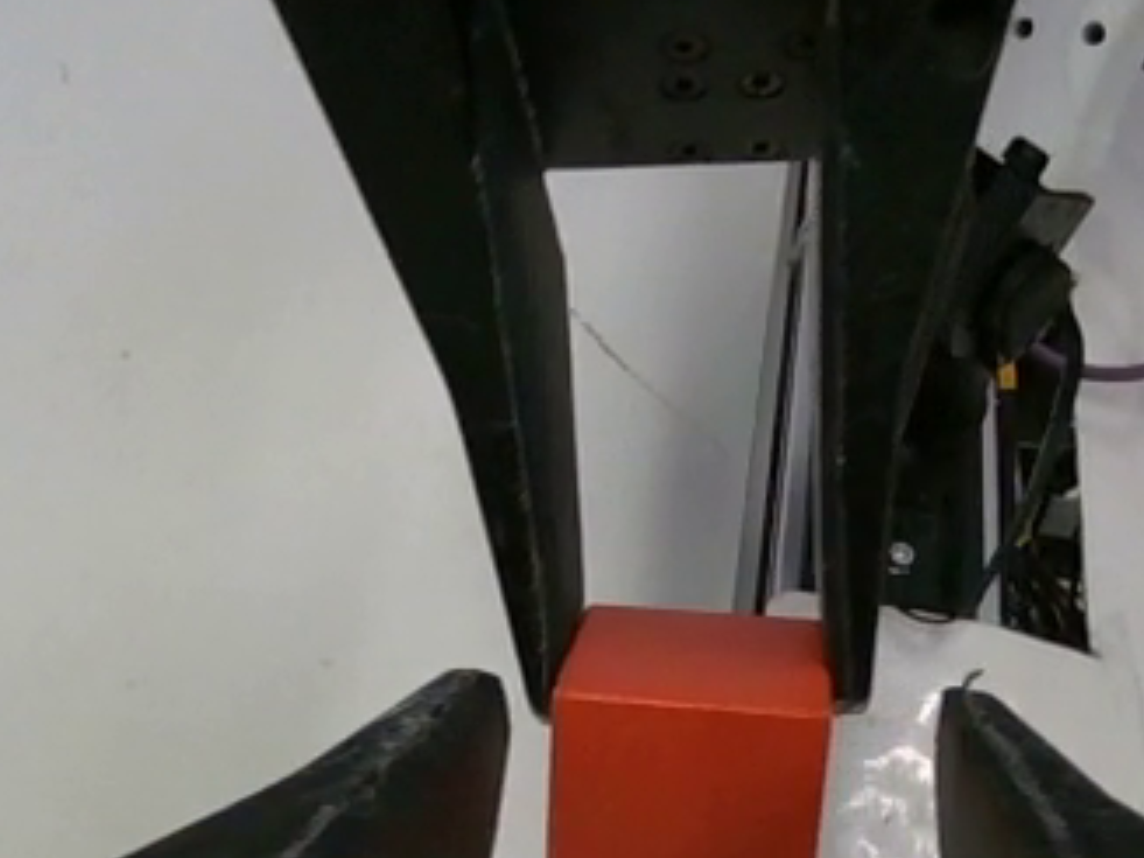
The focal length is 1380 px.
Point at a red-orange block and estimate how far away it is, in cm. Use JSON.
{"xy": [690, 712], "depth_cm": 14.9}
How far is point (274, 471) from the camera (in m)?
0.51
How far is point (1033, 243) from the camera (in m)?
0.46
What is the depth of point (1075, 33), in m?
0.43
